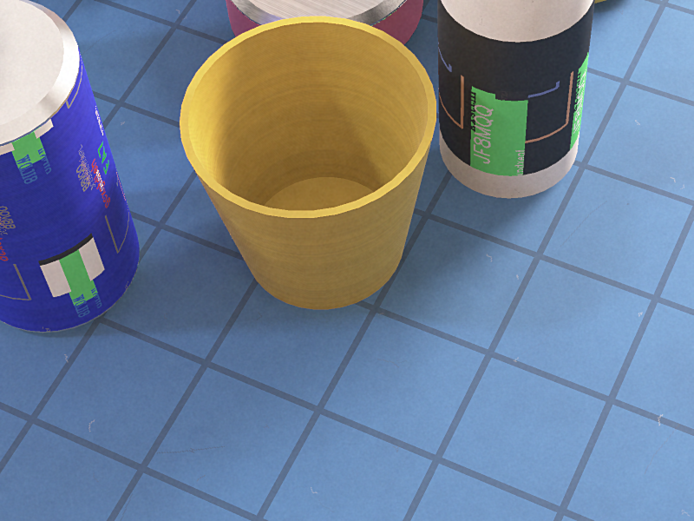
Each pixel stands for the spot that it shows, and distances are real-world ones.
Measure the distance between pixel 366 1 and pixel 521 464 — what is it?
0.664ft

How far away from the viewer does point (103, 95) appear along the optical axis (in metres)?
0.636

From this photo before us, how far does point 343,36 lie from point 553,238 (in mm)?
116

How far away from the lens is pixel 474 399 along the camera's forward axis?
546 mm

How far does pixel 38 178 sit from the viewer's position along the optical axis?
49.3 centimetres

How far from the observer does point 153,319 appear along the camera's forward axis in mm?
573

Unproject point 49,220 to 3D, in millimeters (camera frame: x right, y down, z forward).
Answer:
(-102, -14, 512)

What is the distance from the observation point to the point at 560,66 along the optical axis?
53.3 centimetres

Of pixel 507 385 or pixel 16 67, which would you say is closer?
pixel 16 67

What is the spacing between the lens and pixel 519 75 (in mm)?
531

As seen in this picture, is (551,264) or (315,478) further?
(551,264)

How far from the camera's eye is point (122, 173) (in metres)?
0.612

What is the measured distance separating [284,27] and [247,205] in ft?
0.264

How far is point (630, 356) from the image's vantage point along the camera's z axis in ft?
1.810

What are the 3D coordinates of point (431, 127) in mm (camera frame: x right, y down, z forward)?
(29, -46, 514)

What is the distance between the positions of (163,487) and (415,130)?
0.516 feet

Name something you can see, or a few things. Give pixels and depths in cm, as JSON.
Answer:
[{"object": "cup", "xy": [312, 151], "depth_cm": 59.0}]
